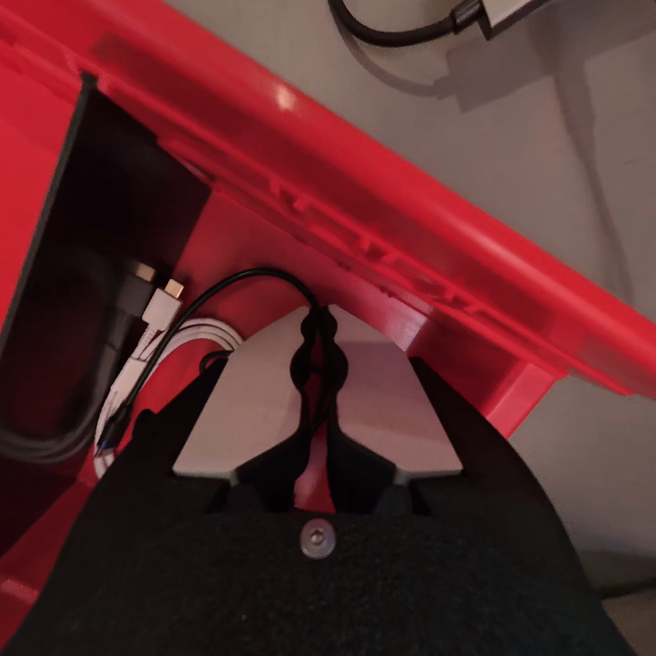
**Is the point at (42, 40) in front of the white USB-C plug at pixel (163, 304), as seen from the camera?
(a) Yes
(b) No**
a

